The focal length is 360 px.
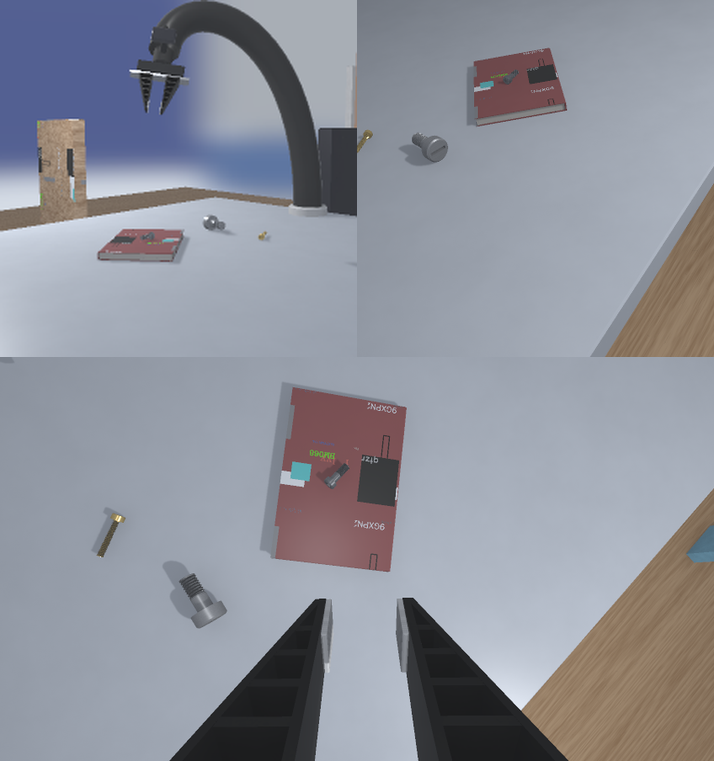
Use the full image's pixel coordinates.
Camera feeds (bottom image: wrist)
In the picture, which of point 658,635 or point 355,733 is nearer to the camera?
point 355,733

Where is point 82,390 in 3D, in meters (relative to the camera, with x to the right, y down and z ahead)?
(-0.268, -0.165, 0.349)

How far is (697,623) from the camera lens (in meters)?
1.207

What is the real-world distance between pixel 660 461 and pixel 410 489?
12.36 inches

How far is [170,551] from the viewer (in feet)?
1.146

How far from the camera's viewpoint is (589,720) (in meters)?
1.131

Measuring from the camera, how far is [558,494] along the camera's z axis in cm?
40.9

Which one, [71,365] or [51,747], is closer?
[51,747]

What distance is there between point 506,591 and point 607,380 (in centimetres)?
28.6

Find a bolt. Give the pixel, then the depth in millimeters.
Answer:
(336, 476), 354 millimeters

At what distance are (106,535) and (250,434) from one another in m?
0.167

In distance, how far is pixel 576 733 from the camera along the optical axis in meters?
1.122

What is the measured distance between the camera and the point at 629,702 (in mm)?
1154

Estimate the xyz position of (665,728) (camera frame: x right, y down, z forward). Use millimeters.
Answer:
(1004, 552, 1164)

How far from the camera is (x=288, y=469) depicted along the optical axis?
0.358 meters

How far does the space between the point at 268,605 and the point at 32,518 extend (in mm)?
233

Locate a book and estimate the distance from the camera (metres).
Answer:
(357, 497), 0.365 metres

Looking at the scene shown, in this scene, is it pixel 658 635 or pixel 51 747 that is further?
pixel 658 635

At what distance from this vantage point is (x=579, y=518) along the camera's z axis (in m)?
0.411
